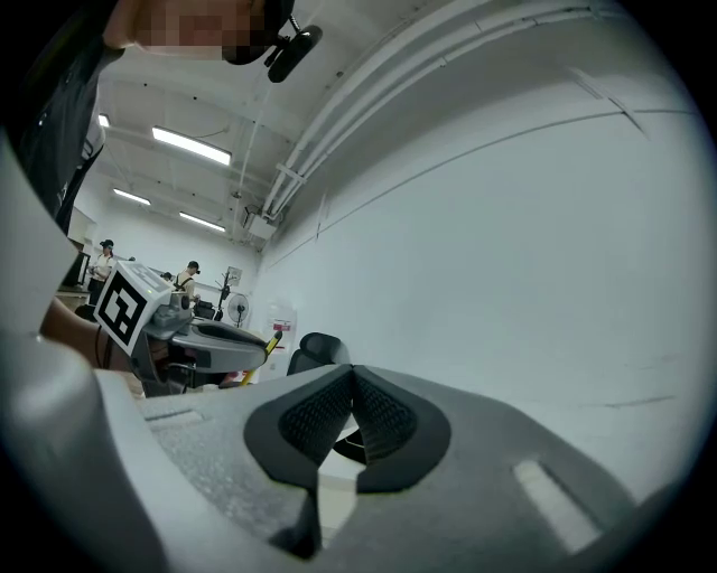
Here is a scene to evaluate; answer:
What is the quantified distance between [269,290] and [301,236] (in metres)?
1.36

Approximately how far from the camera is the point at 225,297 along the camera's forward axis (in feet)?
9.21

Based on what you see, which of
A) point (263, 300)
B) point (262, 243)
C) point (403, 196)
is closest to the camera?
point (403, 196)

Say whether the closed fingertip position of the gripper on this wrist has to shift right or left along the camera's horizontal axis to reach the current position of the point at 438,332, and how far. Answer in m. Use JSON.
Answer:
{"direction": "right", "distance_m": 0.336}

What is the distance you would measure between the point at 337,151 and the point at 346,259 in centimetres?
208.2

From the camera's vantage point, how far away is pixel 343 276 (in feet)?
3.98

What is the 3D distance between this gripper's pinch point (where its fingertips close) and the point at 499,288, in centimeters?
62.6

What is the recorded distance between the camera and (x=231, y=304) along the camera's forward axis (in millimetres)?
3979

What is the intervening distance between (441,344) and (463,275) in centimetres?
27.6

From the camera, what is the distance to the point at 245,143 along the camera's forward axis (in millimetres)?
1936

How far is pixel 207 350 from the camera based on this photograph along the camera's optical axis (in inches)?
4.94

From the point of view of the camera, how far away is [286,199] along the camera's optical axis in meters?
2.19

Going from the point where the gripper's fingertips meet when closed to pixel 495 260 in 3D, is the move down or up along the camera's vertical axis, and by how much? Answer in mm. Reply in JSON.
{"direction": "up", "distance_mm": 138}

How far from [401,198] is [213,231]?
533.8 centimetres

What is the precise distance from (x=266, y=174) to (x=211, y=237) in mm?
3078

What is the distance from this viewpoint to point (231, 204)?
3.29 m

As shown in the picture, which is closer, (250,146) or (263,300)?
(250,146)

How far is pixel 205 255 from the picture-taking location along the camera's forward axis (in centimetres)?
396.6

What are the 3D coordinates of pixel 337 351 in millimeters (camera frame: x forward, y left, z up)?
(1004, 103, -426)

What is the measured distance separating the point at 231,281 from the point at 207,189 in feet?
9.04

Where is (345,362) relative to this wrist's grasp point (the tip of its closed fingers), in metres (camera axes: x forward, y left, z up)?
(0.839, 0.045, -0.412)

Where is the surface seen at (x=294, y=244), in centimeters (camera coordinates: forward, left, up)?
(243.6, 90.9, 59.2)

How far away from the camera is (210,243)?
405.2 centimetres

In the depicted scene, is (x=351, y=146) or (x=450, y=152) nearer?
(x=450, y=152)

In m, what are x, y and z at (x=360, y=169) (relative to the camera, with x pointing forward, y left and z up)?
(1.524, -0.059, 1.161)

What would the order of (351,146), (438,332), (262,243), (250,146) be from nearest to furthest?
(438,332) → (250,146) → (351,146) → (262,243)

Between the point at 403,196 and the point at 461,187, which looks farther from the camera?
the point at 403,196
